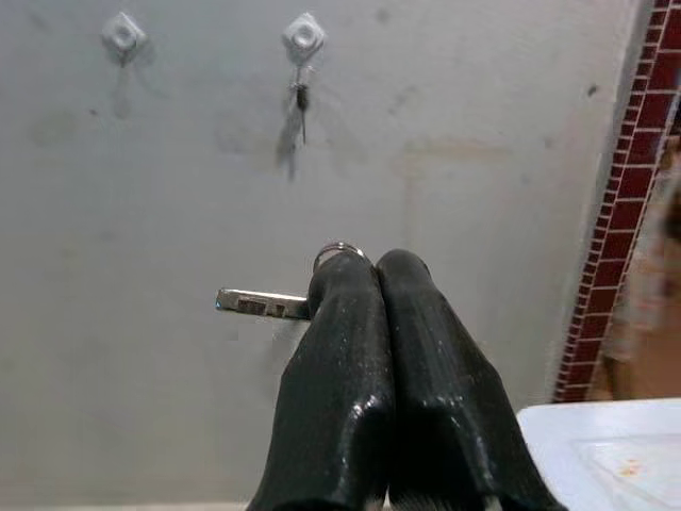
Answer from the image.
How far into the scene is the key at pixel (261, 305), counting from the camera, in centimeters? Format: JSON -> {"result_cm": 10.7}
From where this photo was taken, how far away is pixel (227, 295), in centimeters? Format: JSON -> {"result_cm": 11.2}
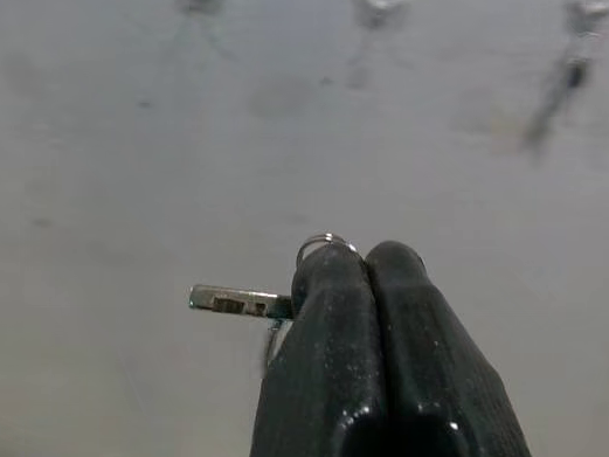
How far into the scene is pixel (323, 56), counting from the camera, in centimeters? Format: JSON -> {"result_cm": 58.0}
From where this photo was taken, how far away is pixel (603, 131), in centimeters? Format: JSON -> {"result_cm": 56.7}
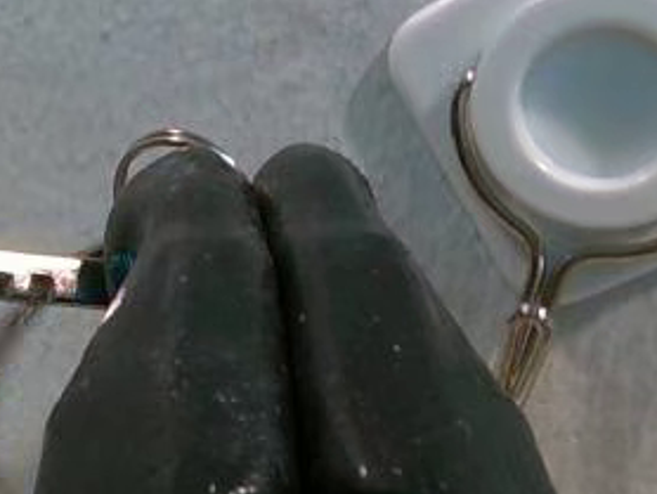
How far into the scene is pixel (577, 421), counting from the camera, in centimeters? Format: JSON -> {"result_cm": 12.7}
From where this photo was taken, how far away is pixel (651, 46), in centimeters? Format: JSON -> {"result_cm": 11.3}
